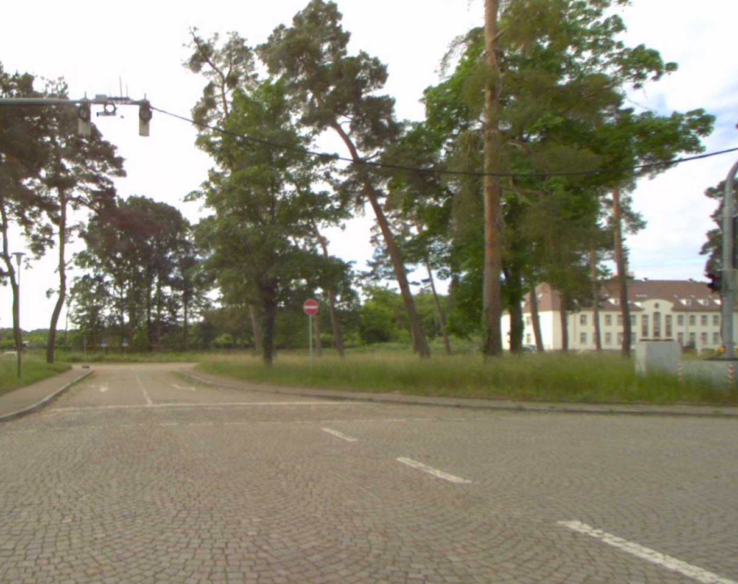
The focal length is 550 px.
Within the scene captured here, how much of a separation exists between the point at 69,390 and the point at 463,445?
15916 mm

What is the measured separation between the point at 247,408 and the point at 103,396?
6.29 m

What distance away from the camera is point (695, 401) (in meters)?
16.7

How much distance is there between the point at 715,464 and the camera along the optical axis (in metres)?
9.31

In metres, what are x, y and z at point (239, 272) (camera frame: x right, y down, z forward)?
(-6.49, -1.02, 26.86)

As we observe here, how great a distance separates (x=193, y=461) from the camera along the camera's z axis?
759 centimetres

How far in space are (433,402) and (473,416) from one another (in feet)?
7.38

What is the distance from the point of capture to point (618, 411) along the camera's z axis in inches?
642

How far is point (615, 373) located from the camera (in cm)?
1832

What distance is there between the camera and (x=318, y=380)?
2103cm

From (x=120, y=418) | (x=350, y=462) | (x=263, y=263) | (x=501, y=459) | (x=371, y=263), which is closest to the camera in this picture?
(x=350, y=462)

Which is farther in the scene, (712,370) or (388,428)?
(712,370)

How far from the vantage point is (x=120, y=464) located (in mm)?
6989

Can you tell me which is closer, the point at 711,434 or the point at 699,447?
the point at 699,447

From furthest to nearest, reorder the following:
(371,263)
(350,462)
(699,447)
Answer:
1. (371,263)
2. (699,447)
3. (350,462)

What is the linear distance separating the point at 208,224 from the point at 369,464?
797 inches

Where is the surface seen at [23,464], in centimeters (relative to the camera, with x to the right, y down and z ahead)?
(-487, 240, 671)

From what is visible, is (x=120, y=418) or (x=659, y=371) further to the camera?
(x=659, y=371)

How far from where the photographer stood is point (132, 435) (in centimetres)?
941

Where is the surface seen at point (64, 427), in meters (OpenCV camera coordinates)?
(-6.43, 2.82, 10.35)

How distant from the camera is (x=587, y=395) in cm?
1719

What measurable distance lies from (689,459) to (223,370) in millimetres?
23603

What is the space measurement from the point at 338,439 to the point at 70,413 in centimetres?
792
